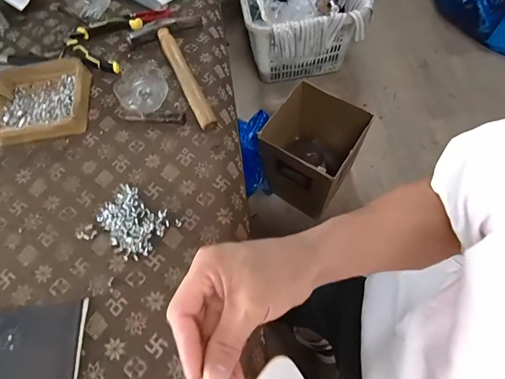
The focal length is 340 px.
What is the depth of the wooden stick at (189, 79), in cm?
55.0
